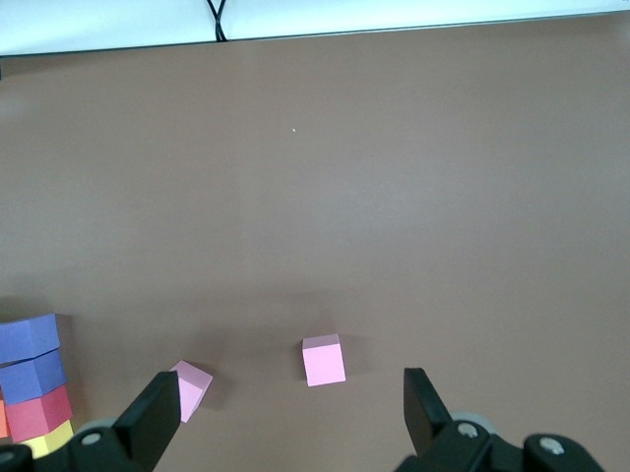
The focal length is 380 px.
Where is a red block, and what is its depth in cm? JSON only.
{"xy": [35, 417], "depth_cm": 60.8}
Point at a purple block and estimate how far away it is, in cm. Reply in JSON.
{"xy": [320, 351], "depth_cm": 59.9}
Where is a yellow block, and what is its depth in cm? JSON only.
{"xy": [44, 444], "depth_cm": 60.5}
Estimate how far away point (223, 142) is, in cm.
66.0
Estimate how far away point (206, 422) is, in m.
0.662
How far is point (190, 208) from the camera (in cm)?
66.1
